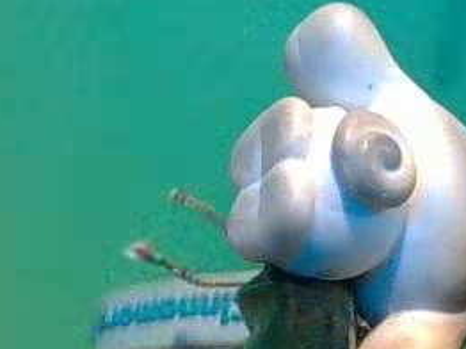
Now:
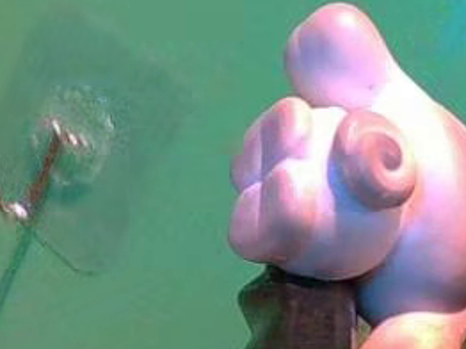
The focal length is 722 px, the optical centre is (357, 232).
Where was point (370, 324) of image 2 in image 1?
moved
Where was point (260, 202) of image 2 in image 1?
moved
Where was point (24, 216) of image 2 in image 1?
out of view
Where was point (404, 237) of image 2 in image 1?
moved
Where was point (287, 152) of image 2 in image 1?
moved
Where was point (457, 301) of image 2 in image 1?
moved
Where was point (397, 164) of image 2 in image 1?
moved
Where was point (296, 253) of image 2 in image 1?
moved
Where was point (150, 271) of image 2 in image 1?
out of view
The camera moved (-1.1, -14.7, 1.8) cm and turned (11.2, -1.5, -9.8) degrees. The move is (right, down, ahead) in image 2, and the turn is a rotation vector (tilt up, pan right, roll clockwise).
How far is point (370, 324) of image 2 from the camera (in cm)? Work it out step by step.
Same point in image 1: it moved, so can't triangulate
Estimated depth ≈ 9.0 cm
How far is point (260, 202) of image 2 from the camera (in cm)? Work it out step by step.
Same point in image 1: it moved, so can't triangulate
Estimated depth ≈ 8.4 cm
